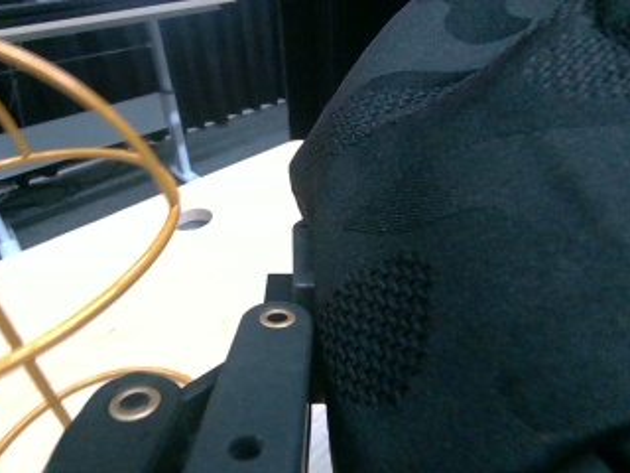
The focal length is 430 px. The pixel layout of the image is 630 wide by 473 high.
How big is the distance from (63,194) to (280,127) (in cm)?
113.8

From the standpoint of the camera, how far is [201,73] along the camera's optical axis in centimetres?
222.1

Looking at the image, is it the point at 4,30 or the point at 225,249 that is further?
the point at 4,30

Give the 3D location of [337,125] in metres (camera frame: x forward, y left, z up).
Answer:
(0.090, -0.005, 0.023)

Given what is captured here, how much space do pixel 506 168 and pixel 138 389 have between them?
63mm

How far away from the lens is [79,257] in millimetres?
441

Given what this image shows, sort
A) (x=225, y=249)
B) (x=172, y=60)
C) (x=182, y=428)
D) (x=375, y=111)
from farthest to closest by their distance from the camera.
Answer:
(x=172, y=60), (x=225, y=249), (x=375, y=111), (x=182, y=428)

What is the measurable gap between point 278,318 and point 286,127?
7.706 ft

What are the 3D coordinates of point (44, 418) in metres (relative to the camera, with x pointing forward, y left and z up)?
(0.285, 0.189, -0.127)

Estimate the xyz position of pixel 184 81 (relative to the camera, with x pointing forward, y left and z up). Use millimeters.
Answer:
(2176, 683, 804)

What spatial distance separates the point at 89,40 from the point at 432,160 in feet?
6.76

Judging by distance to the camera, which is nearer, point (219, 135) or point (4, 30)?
point (4, 30)

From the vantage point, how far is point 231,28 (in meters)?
2.21

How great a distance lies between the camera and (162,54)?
159.0 cm

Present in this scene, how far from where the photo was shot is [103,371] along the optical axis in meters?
0.32

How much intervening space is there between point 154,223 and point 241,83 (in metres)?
2.10

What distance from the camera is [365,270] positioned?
7.5 cm

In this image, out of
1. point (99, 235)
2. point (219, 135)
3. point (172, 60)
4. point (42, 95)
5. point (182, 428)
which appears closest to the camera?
point (182, 428)

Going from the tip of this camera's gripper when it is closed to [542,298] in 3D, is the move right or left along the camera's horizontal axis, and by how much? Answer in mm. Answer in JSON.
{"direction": "right", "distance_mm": 24}

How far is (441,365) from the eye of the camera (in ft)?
0.20

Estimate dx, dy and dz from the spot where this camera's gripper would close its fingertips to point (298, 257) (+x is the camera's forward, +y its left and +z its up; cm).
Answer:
(-1.6, 0.8, 0.2)

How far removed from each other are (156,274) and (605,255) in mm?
409

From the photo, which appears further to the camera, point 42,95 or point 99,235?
point 42,95

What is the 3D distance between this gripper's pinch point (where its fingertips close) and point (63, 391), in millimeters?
286

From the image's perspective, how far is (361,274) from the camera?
2.95 inches

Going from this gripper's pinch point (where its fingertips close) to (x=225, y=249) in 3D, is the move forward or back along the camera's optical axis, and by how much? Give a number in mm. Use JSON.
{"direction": "forward", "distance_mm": 331}

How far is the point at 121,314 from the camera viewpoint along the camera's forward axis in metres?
0.37
